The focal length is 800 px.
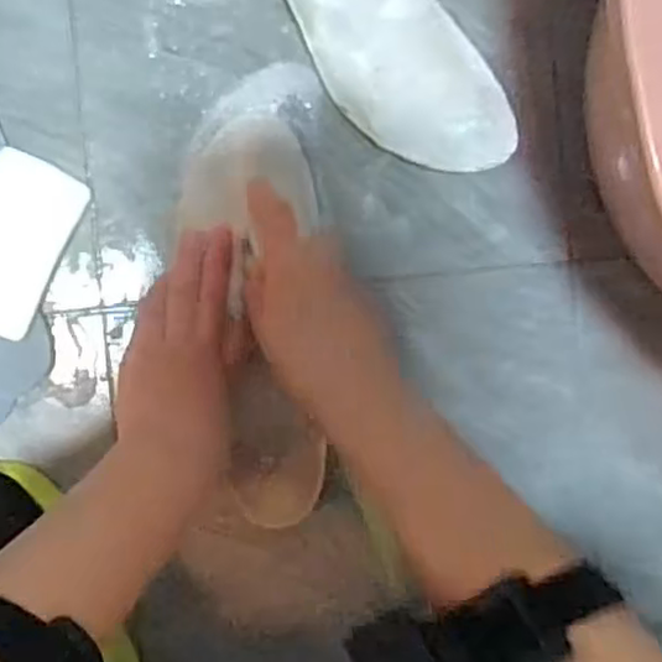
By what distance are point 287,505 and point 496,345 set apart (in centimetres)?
16.9

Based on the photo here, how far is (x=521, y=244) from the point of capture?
0.530 m

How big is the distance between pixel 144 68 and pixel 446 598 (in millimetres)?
343

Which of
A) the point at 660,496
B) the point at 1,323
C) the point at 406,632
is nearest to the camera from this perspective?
the point at 406,632

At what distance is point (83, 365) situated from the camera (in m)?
0.479

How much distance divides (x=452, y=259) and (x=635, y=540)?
0.735 ft

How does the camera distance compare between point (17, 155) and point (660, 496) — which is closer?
point (17, 155)

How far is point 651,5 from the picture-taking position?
1.161 feet

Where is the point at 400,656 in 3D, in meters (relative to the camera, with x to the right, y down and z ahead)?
(0.028, 0.143, 0.367)

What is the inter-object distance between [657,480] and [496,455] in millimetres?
112

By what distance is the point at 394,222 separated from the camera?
0.507 meters

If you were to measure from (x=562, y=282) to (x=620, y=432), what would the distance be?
108 millimetres

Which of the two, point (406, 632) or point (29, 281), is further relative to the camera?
point (29, 281)

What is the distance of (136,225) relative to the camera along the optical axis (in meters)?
0.480

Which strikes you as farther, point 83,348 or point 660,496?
point 660,496

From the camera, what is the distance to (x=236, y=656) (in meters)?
0.528

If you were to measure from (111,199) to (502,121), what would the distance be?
9.66 inches

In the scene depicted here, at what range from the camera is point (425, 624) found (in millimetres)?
363

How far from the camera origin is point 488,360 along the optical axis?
53.2 centimetres

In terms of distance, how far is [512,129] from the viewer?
50.4 centimetres

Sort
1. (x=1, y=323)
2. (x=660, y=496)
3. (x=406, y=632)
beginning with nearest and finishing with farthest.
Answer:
(x=406, y=632) → (x=1, y=323) → (x=660, y=496)

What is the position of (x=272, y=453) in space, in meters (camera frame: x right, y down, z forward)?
(-0.038, 0.076, 0.500)

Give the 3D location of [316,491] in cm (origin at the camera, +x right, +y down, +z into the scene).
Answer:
(-1.2, 9.8, 49.7)
